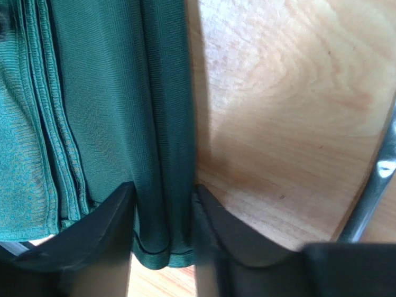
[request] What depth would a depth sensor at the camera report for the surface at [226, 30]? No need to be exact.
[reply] 12 cm
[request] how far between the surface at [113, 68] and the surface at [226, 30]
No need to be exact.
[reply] 4 cm
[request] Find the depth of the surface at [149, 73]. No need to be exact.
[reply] 13 cm
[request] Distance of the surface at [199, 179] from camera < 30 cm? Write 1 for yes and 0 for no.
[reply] 1
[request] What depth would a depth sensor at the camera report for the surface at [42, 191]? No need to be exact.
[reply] 18 cm
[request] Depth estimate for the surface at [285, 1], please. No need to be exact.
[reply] 11 cm
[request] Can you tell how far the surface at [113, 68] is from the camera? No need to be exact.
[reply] 12 cm
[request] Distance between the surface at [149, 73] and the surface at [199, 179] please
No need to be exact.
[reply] 5 cm
